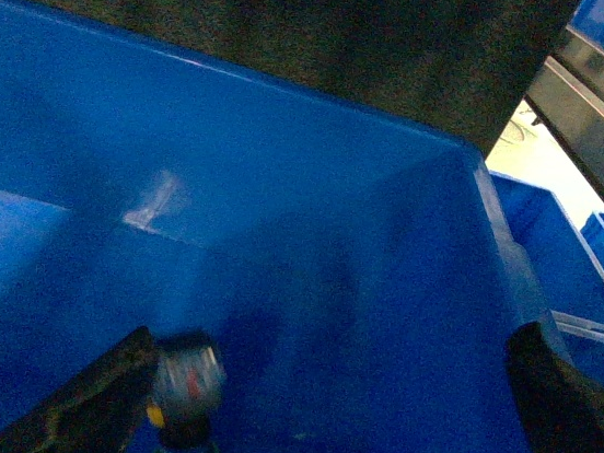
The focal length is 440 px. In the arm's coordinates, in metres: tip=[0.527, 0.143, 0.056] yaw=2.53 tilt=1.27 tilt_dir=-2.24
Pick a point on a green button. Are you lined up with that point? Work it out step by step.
Green button: pixel (185, 410)
Spot straight below the gripper: below the picture
Offset right in the picture ~ -0.037 m
Offset up in the picture ~ 0.037 m
Picture right, in the arm's axes = (cos(yaw), sin(yaw)) = (cos(2.53), sin(2.53)) = (-0.819, 0.574)
Picture up, in the arm's axes = (-sin(yaw), cos(yaw)) = (-0.574, -0.819)
Move = offset right * picture right + offset up * picture up = -0.037 * (-0.819, 0.574) + 0.037 * (-0.574, -0.819) = (0.009, -0.052) m
New position = tip + move = (0.527, 0.143) + (0.009, -0.052) = (0.536, 0.091) m
Distance to move = sqrt(0.009**2 + (-0.052)**2) = 0.053 m
Lined up (within 0.02 m)? 0.053 >= 0.02, so no
